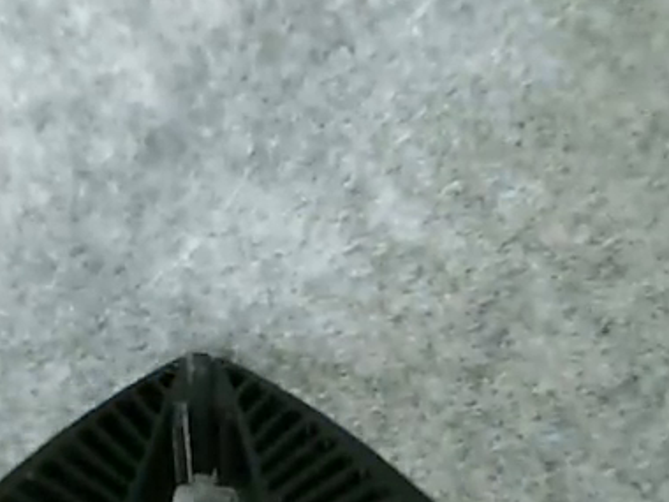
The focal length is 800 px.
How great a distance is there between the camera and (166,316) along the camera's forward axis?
11.4 cm

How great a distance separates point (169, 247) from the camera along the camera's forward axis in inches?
4.37

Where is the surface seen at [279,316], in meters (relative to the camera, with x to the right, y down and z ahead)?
(-0.008, 0.010, 0.118)

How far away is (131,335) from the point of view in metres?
0.113

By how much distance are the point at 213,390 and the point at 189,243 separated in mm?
21

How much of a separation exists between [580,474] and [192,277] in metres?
0.073

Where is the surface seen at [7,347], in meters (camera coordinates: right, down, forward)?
(-0.046, 0.014, 0.109)

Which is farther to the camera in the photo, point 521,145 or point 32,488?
point 521,145

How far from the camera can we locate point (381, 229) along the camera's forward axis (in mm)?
119

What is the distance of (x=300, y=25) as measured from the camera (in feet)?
0.351

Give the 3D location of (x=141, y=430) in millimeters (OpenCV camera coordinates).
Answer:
(-26, 24, 106)

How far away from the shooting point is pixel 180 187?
0.109 metres

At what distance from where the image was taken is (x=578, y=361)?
5.22 inches

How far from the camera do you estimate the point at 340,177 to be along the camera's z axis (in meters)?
0.115

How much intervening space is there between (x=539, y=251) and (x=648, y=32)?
1.35 inches

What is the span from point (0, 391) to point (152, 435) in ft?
0.082

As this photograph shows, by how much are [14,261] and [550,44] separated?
0.080 meters

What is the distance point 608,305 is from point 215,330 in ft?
0.202

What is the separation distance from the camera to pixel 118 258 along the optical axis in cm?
10.9

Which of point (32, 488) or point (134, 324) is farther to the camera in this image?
point (134, 324)

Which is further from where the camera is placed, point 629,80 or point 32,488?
point 629,80
